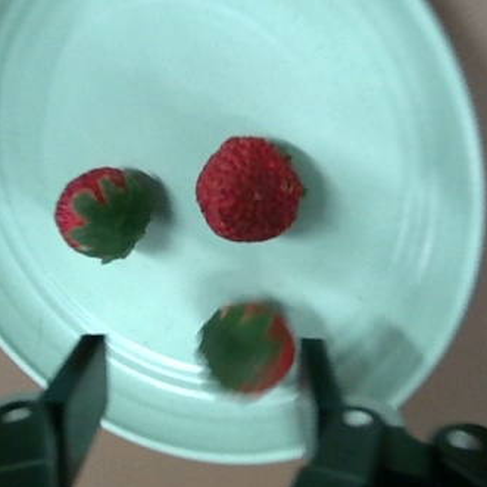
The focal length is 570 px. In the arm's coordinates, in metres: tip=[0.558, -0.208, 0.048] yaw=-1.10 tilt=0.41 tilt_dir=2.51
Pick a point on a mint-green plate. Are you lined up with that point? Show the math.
Mint-green plate: at (203, 3)
Going straight down, the gripper lands at: (222, 356)
Error right in the picture ~ -0.013 m
Error up in the picture ~ 0.107 m
Picture right, in the arm's axes = (cos(yaw), sin(yaw)) = (cos(-1.10), sin(-1.10)) = (0.454, -0.891)
Picture up, in the arm's axes = (-sin(yaw), cos(yaw)) = (0.891, 0.454)
Move = error right * picture right + error up * picture up = -0.013 * (0.454, -0.891) + 0.107 * (0.891, 0.454) = (0.089, 0.060) m
Goal = tip + move = (0.558, -0.208) + (0.089, 0.060) = (0.647, -0.148) m
Distance to move = sqrt(0.089**2 + 0.060**2) = 0.107 m
Lined up (within 0.02 m)? 0.107 >= 0.02, so no
